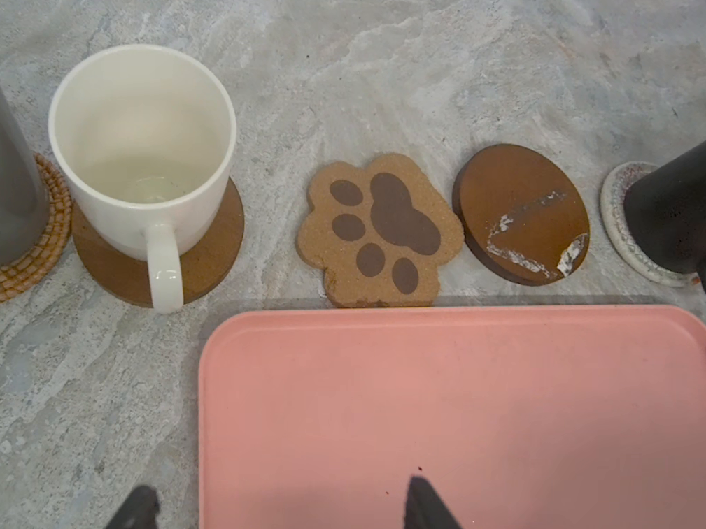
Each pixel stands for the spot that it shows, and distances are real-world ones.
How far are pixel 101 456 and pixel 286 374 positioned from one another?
0.11 metres

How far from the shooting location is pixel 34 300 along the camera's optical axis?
0.25m

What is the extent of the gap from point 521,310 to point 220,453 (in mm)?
216

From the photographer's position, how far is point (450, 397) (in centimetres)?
31.8

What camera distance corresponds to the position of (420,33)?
0.42 metres

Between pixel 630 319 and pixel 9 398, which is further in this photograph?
pixel 630 319

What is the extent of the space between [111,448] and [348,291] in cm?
16.4

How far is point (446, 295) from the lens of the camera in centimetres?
34.4

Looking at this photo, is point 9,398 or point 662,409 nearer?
point 9,398

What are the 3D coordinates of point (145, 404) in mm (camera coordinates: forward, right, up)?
(257, -119, -75)

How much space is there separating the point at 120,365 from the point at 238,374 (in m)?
0.07

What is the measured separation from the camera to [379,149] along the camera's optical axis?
36.4 centimetres

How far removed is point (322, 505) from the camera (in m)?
0.27

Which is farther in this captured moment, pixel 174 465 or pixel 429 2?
pixel 429 2

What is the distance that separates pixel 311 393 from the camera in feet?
0.94

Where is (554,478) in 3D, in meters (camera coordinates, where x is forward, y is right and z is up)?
(0.325, 0.120, -0.123)

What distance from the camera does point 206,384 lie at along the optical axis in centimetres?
26.7
